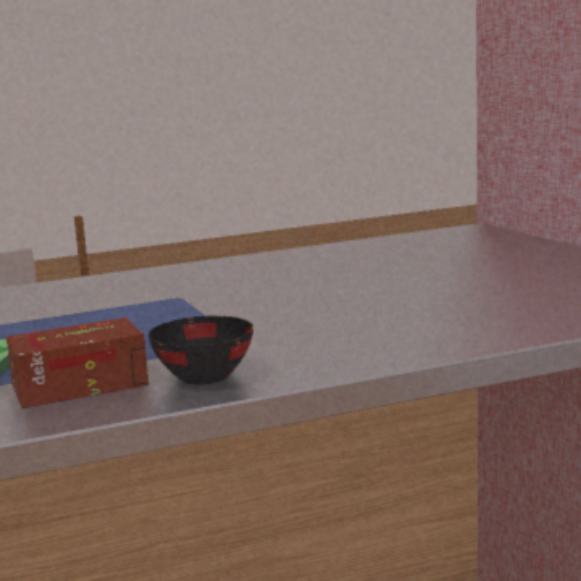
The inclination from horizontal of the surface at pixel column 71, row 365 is 90 degrees.
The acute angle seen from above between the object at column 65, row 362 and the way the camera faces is 67 degrees.
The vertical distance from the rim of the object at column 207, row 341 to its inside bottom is 0.041 m.
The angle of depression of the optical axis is 14 degrees.
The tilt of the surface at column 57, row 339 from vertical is 89 degrees.
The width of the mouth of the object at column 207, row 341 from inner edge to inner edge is 0.092 m.
